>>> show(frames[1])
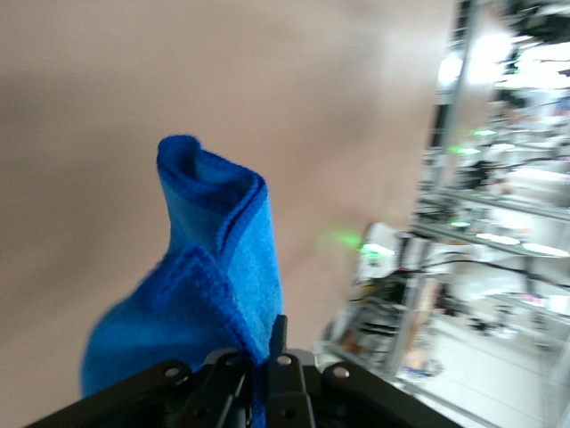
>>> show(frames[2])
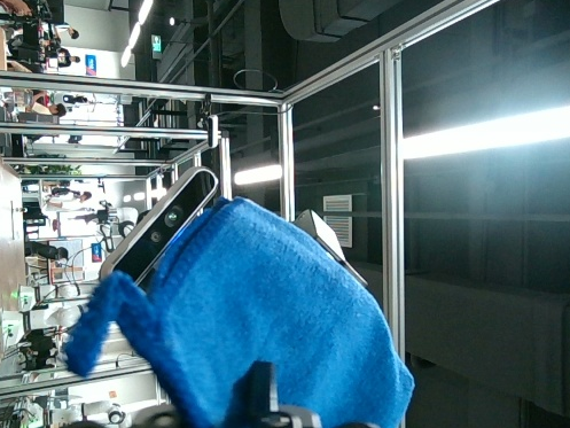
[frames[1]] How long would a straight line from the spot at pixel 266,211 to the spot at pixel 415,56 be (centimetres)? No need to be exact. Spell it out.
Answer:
one hundred twenty-one centimetres
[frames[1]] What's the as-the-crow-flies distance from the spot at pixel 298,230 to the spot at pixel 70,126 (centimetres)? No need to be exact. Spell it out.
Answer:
fifty-two centimetres
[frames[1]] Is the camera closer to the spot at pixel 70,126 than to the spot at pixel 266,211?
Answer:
no
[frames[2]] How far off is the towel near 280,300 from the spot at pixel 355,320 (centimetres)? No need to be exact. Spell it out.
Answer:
four centimetres
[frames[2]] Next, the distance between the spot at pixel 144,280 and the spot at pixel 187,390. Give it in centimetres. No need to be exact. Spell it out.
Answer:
twenty-one centimetres
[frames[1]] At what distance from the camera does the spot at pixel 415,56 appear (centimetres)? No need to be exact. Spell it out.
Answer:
one hundred seventeen centimetres
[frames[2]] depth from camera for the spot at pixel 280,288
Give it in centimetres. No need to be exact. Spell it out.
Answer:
seventeen centimetres
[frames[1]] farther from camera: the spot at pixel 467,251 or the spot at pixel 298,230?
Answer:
the spot at pixel 467,251
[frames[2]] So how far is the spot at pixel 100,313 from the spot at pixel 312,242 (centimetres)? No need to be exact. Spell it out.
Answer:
ten centimetres
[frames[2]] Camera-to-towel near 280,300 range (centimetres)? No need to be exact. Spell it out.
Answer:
seventeen centimetres
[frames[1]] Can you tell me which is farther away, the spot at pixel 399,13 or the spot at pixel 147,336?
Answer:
the spot at pixel 399,13
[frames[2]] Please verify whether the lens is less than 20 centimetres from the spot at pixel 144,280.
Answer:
no
